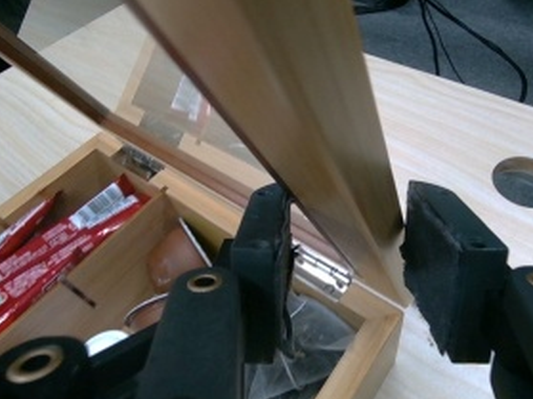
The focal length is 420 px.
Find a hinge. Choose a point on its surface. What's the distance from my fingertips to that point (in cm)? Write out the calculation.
Where the fingertips would meet: at (345, 211), depth ≈ 11.2 cm
Hinge: at (318, 270), depth ≈ 20.0 cm
Ahead = object depth − fingertip depth = 20.0 − 11.2 = 8.8 cm
Right of the fingertips ≈ -0.6 cm
Down from the fingertips ≈ 3.4 cm
Distance = √(ahead² + right² + down²) = √(8.8² + (-0.6)² + 3.4²) = 9.5 cm
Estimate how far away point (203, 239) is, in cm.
23.9
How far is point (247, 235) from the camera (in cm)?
7.6
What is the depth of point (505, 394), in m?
0.068
